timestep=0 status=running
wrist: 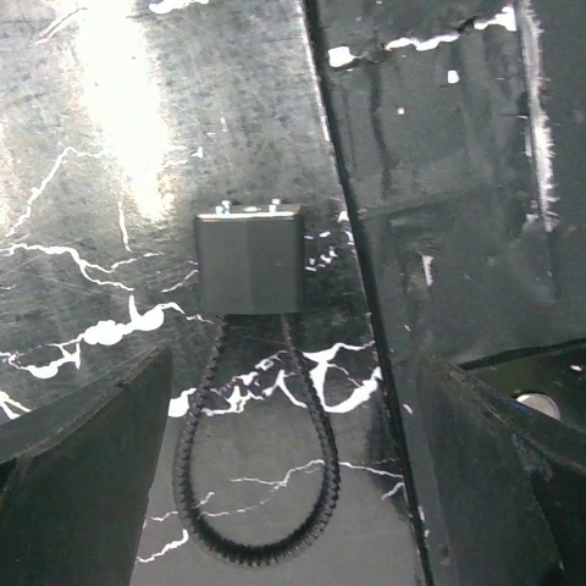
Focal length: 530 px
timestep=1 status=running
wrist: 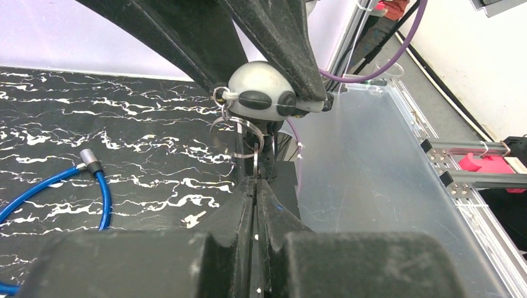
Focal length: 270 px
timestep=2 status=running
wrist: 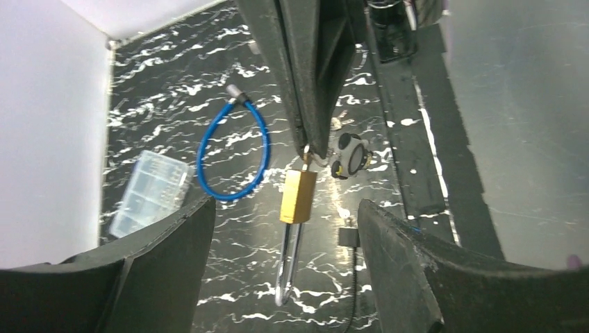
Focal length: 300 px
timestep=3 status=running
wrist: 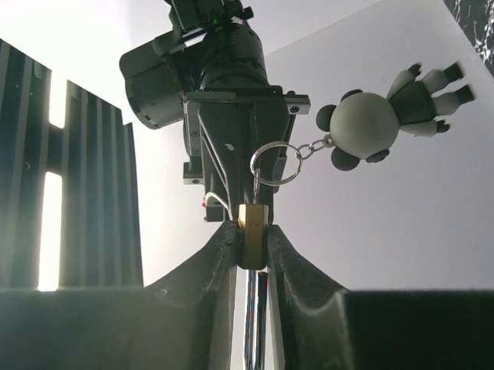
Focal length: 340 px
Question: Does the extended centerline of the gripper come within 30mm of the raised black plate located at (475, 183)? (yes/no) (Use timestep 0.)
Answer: no

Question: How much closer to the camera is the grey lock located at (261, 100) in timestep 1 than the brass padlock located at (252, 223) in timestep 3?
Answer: 37mm

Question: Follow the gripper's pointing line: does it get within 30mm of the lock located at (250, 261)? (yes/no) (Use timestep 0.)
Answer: yes

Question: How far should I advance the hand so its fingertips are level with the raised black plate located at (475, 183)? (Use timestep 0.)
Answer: ~62mm

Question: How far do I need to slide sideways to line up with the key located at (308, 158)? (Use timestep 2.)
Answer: right by 12mm

